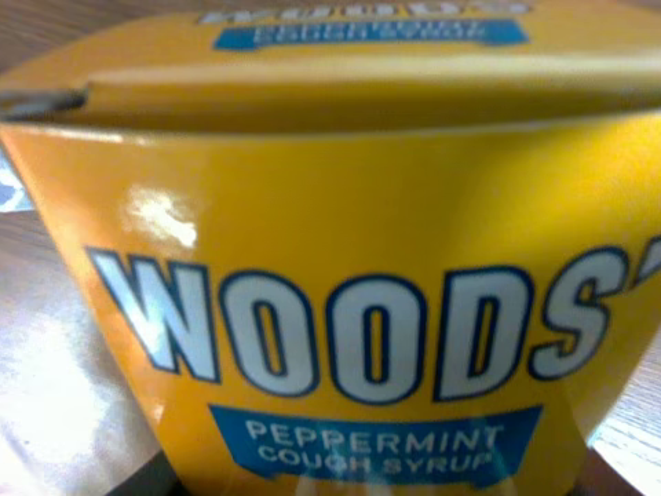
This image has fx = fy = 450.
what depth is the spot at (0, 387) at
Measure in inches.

Estimated at 17.0 inches.

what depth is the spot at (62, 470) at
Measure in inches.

Estimated at 16.8 inches.

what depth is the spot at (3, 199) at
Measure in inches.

Estimated at 8.1 inches.

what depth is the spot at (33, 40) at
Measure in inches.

Estimated at 14.0 inches.

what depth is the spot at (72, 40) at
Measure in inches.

Estimated at 13.6 inches.

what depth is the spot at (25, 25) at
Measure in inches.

Estimated at 14.0 inches.

